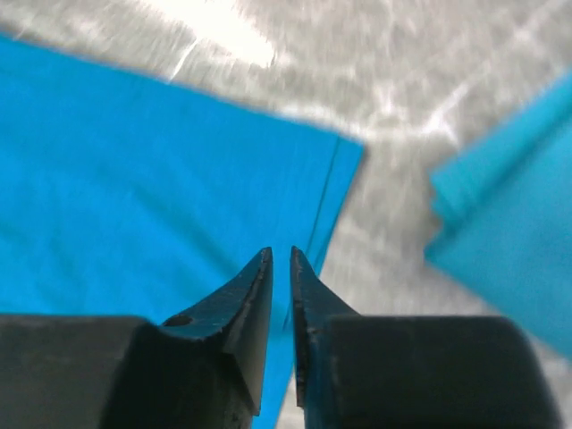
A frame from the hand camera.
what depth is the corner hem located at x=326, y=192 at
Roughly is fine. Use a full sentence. The distance between the lens and the corner hem located at x=326, y=192 is 201 mm.
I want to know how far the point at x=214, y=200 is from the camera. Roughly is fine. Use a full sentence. By my estimate, the point at x=214, y=200 is 211 mm from the camera.
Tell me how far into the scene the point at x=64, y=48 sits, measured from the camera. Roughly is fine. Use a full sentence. The point at x=64, y=48 appears at a camera distance of 197 mm.
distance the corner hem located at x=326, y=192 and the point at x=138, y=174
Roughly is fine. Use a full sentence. Between the corner hem located at x=326, y=192 and the point at x=138, y=174, the distance is 114 mm.
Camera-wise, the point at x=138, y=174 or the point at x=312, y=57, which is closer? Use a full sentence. Checking the point at x=138, y=174 against the point at x=312, y=57, the one with less depth is the point at x=312, y=57.
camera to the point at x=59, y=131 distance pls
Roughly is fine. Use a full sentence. From the lens, the point at x=59, y=131 is about 210 mm away.
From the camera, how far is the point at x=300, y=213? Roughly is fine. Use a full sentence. From the lens, the point at x=300, y=213 is about 206 mm away.
